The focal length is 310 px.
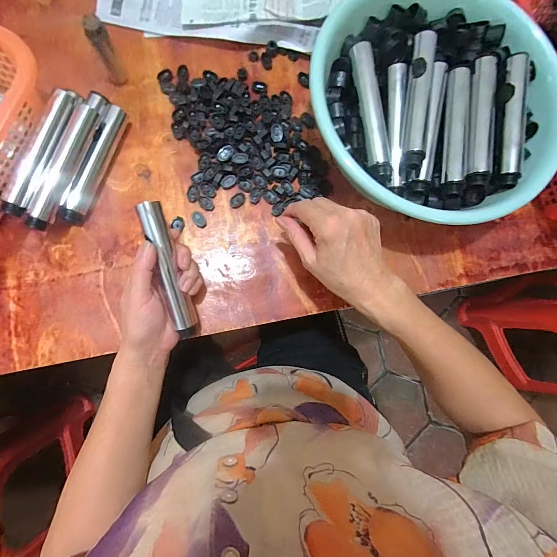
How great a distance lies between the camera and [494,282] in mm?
983

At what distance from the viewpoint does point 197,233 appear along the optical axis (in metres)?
0.389

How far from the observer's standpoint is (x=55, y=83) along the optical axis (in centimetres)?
38.8

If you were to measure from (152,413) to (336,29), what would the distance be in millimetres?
473

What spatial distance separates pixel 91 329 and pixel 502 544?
40.6cm

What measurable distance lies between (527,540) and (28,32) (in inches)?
27.12

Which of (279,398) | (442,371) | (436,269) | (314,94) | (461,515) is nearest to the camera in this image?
(461,515)

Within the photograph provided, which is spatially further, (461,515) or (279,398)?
(279,398)

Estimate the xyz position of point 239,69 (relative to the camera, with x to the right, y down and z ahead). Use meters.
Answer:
(-0.054, -0.285, 0.417)

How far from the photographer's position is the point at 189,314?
1.120 feet

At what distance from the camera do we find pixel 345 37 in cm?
36.6

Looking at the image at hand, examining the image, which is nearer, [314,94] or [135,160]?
[314,94]

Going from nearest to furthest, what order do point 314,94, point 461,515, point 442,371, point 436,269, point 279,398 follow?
1. point 461,515
2. point 442,371
3. point 314,94
4. point 279,398
5. point 436,269

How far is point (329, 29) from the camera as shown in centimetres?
33.1

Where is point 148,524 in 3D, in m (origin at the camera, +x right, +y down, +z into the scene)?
(-0.100, 0.189, 0.235)

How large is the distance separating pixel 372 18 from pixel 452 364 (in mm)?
411

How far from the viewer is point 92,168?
36.7cm

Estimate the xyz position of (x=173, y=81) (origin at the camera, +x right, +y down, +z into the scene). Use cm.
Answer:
(-13.9, -26.1, 40.4)

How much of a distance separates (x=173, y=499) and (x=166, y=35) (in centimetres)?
54.0

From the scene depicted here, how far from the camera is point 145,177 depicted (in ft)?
1.283

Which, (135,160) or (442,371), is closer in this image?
(442,371)

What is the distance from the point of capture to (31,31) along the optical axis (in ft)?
1.285

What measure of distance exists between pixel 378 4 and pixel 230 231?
12.73 inches
